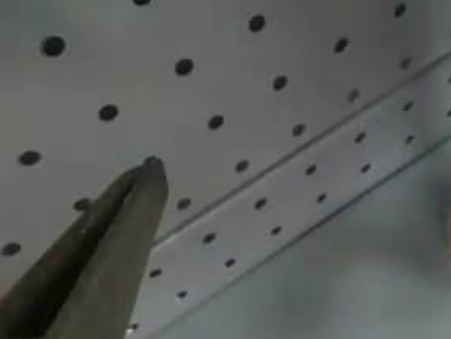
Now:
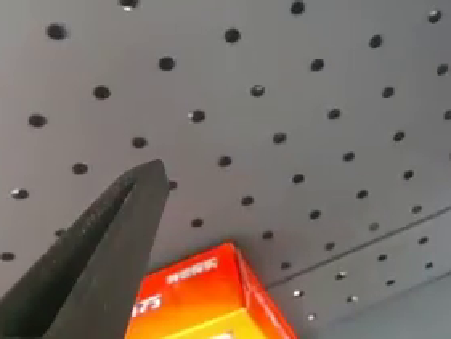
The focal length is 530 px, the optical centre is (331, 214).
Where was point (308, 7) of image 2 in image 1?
out of view
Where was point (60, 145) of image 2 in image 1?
out of view
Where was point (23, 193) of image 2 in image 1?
out of view
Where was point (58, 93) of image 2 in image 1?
out of view
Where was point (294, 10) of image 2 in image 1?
out of view
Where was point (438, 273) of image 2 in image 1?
[291, 238]
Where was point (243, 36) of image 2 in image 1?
out of view
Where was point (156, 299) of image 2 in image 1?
out of view
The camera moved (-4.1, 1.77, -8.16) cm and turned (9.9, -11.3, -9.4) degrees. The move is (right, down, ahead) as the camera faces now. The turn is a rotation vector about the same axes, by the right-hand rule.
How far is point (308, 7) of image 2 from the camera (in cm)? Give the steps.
Match in image 1: out of view, so can't triangulate
Depth by eye ≈ 19.0 cm
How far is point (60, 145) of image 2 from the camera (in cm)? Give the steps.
Match in image 1: out of view, so can't triangulate
Depth by eye ≈ 19.6 cm
